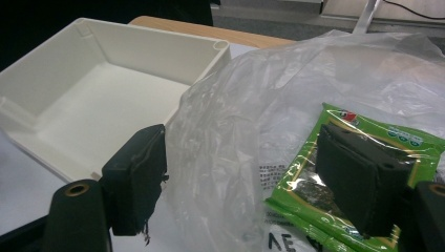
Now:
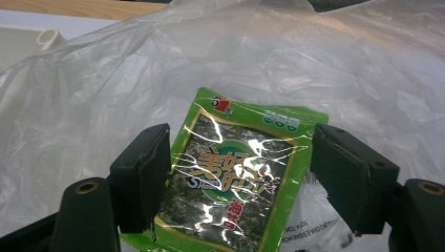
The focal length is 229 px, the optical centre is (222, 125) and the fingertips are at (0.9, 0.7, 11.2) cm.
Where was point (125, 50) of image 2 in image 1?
[305, 60]
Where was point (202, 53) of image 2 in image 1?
[334, 74]
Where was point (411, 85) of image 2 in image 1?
out of view
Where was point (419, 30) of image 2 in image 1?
out of view
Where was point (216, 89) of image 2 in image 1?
[337, 105]
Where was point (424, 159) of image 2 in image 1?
out of view
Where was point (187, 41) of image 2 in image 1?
[330, 63]
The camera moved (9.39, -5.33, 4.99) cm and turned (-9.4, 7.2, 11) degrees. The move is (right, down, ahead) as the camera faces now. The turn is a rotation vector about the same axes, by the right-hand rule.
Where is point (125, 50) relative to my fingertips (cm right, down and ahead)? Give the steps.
Same point in image 1: (305, 60)
Lens distortion: small
Corrected for the turn = (305, 60) rotated by (9.4, -7.2, -11) degrees = (260, 7)
Shift in x = 260 - 125 = 135 px
Pixels from centre = 260 - 222 = 38 px
Depth = (focal length * move right - pixels from centre * move ahead) / shift = (229 * 9.39 - 38 * 4.99) / 135 = (2150.31 - 189.62) / 135 = 1960.69 / 135 = 14.5 cm
Right of the camera = (x - centre x) * depth / focal length = (125 - 222) * 14.5 / 229 = -6.1 cm
Down from the camera = (y - centre y) * depth / focal length = (50 - 125) * 14.5 / 229 = -4.7 cm
From the fingertips = (right, down, depth) - fingertips = (-6.1, -4.7, 14.5) - (0.9, 0.7, 11.2) = (-7.0, -5.4, 3.3) cm
Is that point where the fingertips would close? no
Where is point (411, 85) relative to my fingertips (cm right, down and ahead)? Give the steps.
Same point in image 1: out of view, so can't triangulate
Estimated depth ≈ 15.7 cm
Right of the camera ≈ 13.2 cm
Down from the camera ≈ -2.8 cm
From the fingertips = (right, down, depth) - fingertips = (13.2, -2.8, 15.7) - (0.9, 0.7, 11.2) = (12.3, -3.5, 4.5) cm
Is that point where the fingertips would close? no
